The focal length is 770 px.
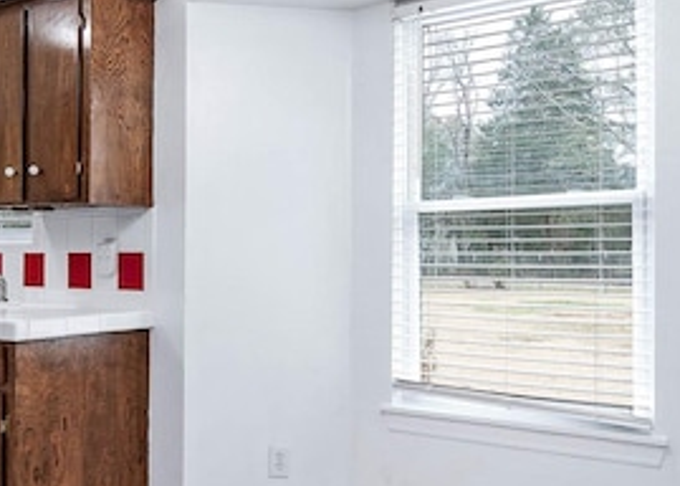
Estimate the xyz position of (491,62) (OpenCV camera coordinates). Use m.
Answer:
(0.53, -0.63, 2.78)

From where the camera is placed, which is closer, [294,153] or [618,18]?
[618,18]

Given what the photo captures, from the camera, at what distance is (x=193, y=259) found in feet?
9.54

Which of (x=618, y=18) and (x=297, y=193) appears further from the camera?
(x=297, y=193)

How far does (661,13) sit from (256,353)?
1807mm

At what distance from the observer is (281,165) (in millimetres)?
3007

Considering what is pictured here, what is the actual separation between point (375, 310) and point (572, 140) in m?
0.94

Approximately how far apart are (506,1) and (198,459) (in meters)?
2.02

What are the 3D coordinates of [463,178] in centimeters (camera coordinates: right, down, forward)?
(44, -23, 282)

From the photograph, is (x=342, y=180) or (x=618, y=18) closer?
(x=618, y=18)

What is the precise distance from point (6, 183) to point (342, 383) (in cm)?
158

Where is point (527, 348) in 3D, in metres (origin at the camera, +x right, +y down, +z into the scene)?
(0.64, 0.37, 2.68)

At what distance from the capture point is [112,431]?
113 inches

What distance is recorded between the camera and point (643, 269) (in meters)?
2.49

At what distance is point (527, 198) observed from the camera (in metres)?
2.69

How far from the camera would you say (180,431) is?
2895mm

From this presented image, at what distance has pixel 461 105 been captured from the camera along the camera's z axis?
9.31ft

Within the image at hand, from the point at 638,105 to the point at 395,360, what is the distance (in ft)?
4.03

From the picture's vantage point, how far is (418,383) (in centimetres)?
289

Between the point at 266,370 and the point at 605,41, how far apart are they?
1.67 metres

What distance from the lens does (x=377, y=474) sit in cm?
292
